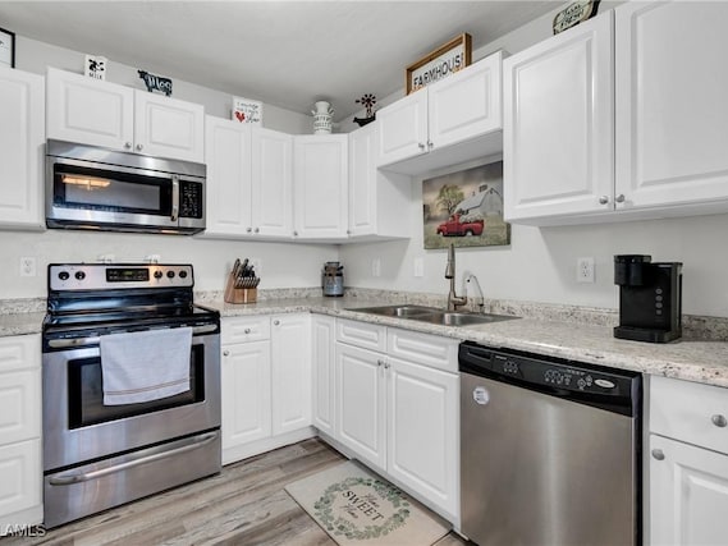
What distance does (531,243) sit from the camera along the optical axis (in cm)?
203

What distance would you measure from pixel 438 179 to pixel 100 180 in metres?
1.98

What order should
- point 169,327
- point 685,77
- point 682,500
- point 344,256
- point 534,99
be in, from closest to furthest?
1. point 682,500
2. point 685,77
3. point 534,99
4. point 169,327
5. point 344,256

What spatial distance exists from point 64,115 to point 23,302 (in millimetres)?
1056

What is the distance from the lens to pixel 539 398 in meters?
1.32

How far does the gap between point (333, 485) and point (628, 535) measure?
1401 mm

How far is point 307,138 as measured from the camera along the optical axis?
2.87m

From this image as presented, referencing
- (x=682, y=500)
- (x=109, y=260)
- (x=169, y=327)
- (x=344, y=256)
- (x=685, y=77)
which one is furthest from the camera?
(x=344, y=256)

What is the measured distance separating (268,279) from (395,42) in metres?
1.90

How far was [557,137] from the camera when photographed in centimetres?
156

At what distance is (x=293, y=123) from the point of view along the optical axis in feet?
10.8

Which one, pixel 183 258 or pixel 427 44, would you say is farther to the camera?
pixel 183 258

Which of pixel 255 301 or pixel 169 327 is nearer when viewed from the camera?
pixel 169 327

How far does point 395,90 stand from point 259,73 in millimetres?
978

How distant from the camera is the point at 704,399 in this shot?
993mm

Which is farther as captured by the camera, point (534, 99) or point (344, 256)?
point (344, 256)

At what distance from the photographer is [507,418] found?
1.42 m

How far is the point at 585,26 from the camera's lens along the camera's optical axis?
57.7 inches

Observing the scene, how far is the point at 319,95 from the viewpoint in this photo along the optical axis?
117 inches

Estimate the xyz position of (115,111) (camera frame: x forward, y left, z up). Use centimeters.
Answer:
(217, 139, 90)

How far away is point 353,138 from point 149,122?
1287mm

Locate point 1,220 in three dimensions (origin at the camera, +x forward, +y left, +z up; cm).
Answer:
(191, 178, 26)

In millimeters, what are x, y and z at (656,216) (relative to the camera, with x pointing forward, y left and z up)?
(1533, -1174, 225)
